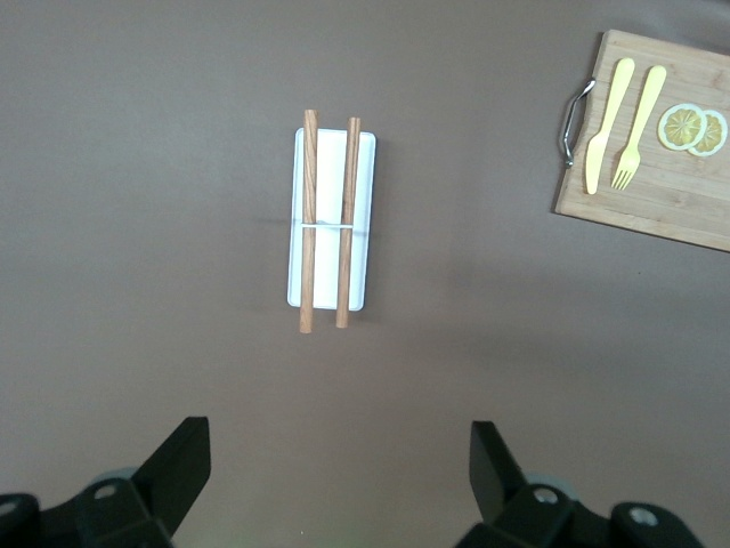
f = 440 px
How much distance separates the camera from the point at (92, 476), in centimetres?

It's about 66.5 centimetres away.

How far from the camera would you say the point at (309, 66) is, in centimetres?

Around 57.7 centimetres.

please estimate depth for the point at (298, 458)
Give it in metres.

The camera is 0.666 metres from the point at (298, 458).

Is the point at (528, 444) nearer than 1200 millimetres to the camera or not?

Yes

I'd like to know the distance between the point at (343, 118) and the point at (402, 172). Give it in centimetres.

Best guess: 10.6 centimetres.

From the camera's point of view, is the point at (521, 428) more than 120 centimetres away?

No

